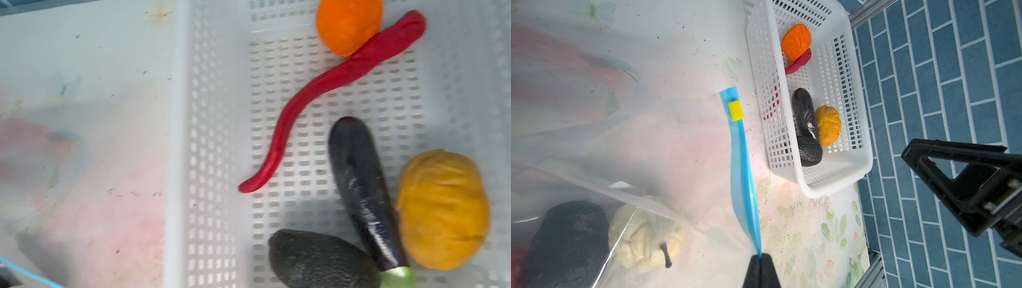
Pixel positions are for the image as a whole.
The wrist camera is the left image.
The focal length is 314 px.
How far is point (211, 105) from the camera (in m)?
0.278
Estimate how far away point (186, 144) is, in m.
0.238
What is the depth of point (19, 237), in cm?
35.9
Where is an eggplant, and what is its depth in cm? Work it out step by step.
Location: (364, 193)
Opposite edges: (352, 221), (394, 208)
Apparent size = sqrt((394 - 352)^2 + (221 - 208)^2) = 44 px
Physical size: about 3.4 cm
Distance from the camera = focal length * physical size / apparent size = 314 * 3.4 / 44 = 24.3 cm
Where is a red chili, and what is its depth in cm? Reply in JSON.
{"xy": [334, 77], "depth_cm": 31.0}
